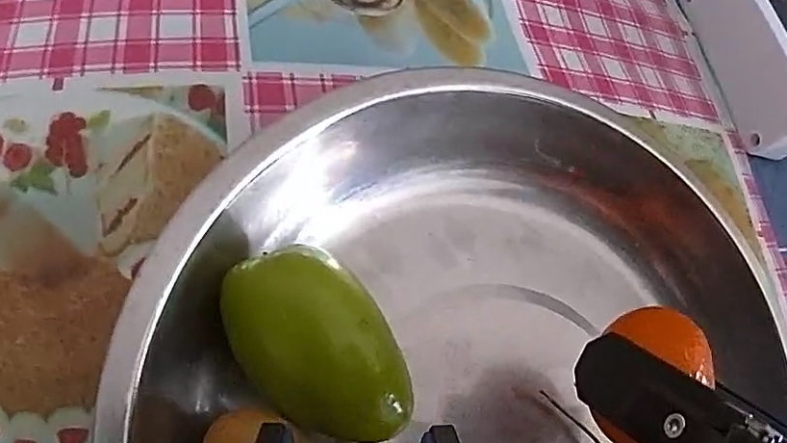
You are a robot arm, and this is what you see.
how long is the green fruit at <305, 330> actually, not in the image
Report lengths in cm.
5.0 centimetres
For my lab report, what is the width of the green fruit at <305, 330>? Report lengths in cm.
3.5 centimetres
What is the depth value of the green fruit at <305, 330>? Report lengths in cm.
13.4 centimetres
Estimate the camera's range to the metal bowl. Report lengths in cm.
19.4 centimetres
